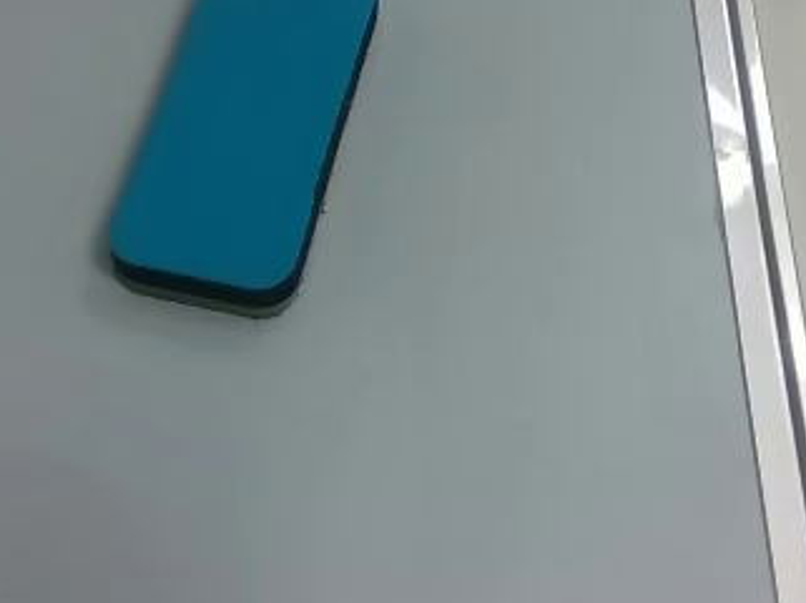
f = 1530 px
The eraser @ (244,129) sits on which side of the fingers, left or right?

left

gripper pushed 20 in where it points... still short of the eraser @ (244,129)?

nope

